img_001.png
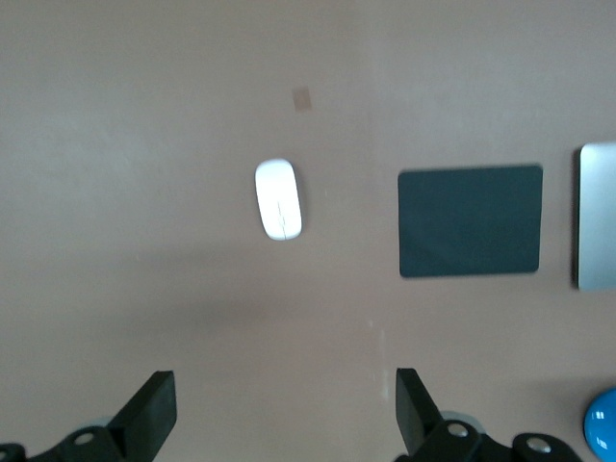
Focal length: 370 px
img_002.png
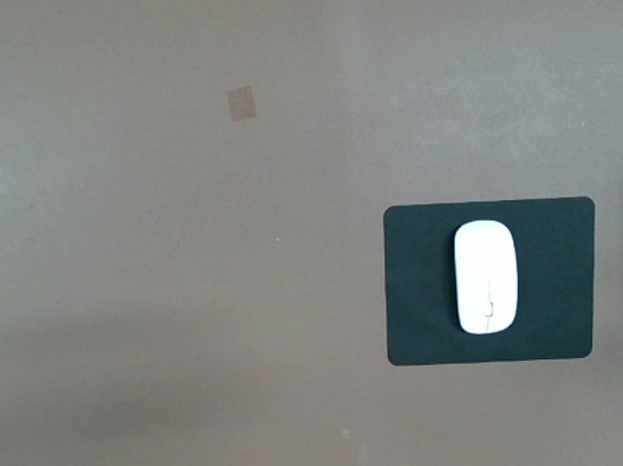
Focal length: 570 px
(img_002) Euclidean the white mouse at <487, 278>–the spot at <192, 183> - 30.3 cm
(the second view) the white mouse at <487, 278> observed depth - 55.7 cm
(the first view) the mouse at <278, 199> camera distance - 54.6 cm
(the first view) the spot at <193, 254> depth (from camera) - 57.2 cm
